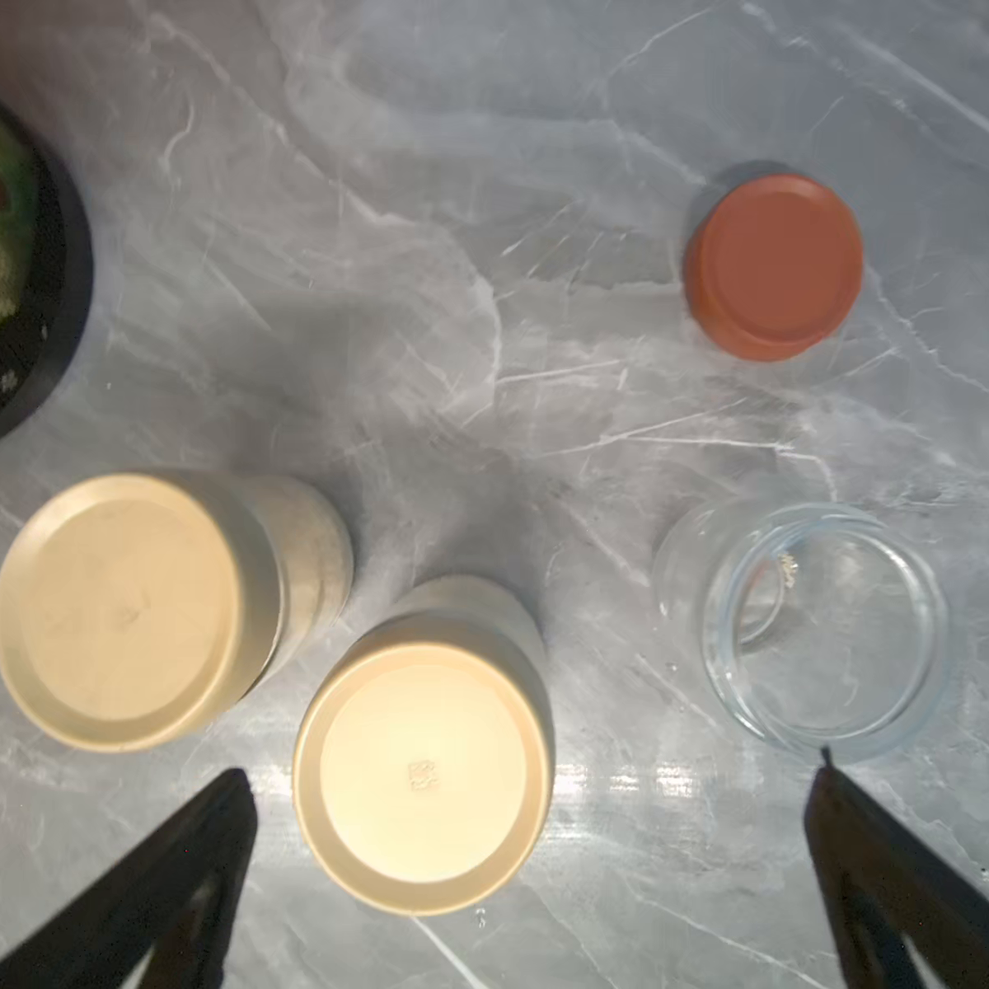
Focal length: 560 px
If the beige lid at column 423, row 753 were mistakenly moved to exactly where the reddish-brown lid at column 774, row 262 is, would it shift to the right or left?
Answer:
right
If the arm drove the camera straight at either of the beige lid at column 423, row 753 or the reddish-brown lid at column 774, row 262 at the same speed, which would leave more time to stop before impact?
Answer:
the reddish-brown lid
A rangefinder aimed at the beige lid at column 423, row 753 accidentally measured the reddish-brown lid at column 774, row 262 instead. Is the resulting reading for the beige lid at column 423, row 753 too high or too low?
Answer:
too high
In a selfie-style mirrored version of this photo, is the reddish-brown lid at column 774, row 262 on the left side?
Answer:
yes
